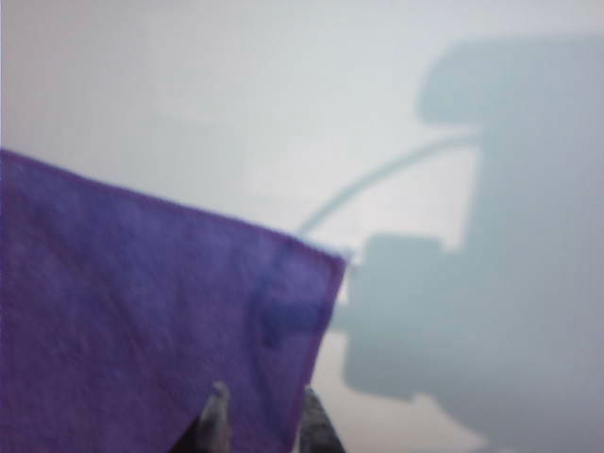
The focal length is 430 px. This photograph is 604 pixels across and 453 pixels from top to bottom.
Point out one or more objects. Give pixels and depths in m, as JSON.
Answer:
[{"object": "cloth", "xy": [142, 301], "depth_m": 0.193}]

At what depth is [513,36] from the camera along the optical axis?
0.506 ft

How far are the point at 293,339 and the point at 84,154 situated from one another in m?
0.138

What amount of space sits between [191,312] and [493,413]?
12.7 cm

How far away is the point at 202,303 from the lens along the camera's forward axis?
0.612 feet

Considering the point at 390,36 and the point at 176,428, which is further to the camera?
the point at 176,428

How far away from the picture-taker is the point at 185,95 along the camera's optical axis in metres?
0.196

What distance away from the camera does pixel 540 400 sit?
0.157 metres

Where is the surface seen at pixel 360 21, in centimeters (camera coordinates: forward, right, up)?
(17.1, 2.1, 8.1)

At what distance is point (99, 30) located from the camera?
209 millimetres

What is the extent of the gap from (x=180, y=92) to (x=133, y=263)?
8.1cm

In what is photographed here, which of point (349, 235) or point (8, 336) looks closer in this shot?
point (349, 235)

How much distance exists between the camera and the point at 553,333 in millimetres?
154

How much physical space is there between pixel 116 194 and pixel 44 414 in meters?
0.124

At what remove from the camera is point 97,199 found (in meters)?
0.204

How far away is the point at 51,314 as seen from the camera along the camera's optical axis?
217 millimetres

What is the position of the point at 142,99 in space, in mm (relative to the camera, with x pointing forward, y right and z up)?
(203, -77, 59)
